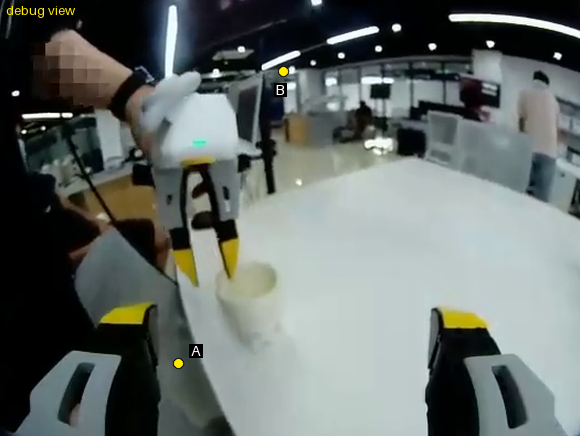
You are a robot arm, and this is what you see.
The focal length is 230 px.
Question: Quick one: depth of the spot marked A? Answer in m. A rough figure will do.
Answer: ~0.25 m

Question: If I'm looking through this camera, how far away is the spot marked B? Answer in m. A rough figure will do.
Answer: ~5.40 m

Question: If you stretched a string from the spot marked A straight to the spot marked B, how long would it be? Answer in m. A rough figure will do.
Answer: ~6.58 m

